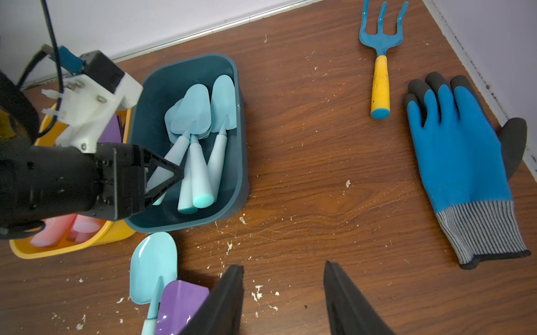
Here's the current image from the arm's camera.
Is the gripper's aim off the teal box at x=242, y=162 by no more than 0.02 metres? No
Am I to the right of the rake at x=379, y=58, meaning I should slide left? No
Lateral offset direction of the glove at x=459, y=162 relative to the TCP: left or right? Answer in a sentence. Horizontally, the glove at x=459, y=162 is offset from the gripper to the right.
